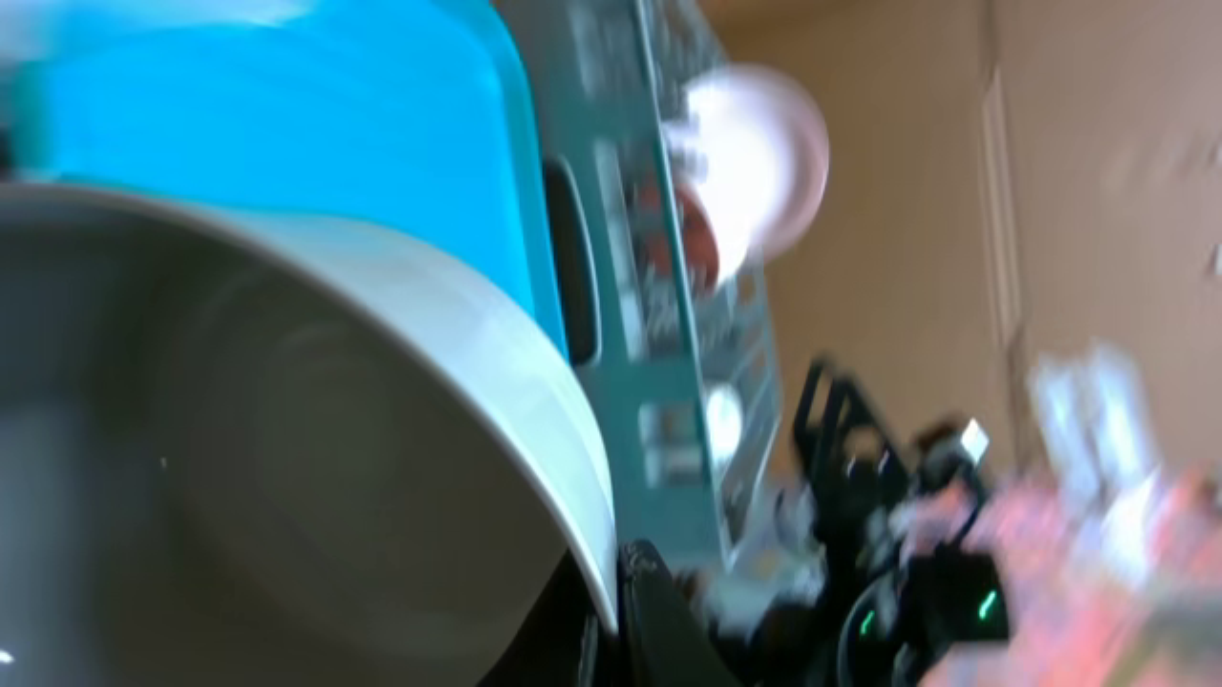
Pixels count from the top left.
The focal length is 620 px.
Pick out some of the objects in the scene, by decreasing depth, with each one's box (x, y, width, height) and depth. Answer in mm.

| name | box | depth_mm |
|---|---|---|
| gray plastic dish rack | [498, 0, 283, 567] | 432 |
| blue cutting board | [15, 0, 550, 353] | 322 |

